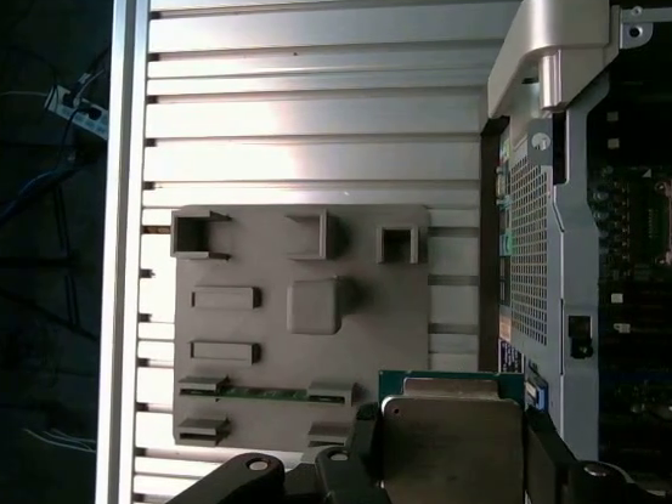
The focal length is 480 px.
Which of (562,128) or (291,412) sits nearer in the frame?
(562,128)

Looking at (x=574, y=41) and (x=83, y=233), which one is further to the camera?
(x=83, y=233)

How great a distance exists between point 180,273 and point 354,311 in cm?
15.6

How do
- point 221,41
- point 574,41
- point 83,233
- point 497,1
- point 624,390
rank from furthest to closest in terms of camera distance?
1. point 83,233
2. point 221,41
3. point 497,1
4. point 624,390
5. point 574,41

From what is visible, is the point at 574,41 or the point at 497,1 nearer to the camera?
the point at 574,41

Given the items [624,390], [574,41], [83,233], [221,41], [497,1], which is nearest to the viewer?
[574,41]

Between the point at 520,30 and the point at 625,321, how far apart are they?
0.231 m

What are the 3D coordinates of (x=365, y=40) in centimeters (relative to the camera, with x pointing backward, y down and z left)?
(-41.1, -18.2, -2.5)

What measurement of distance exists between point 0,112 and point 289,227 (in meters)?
1.372

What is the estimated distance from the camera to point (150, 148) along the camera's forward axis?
440 mm

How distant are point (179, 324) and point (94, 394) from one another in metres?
1.084

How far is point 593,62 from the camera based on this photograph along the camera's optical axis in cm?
22.6

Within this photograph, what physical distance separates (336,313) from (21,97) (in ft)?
4.865

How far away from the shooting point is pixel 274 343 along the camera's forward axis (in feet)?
1.339

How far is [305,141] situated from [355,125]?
0.148ft

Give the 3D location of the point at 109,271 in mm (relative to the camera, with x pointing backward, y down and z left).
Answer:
(-440, 18, 205)

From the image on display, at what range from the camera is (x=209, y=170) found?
1.412 feet

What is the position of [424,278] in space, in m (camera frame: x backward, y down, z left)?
(-0.392, 0.022, -0.072)

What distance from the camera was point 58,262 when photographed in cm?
133.1

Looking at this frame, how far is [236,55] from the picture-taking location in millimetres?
431

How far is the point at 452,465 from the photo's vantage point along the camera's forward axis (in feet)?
0.441

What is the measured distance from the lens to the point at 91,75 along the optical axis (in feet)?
4.368

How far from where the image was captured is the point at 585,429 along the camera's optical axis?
0.219 meters
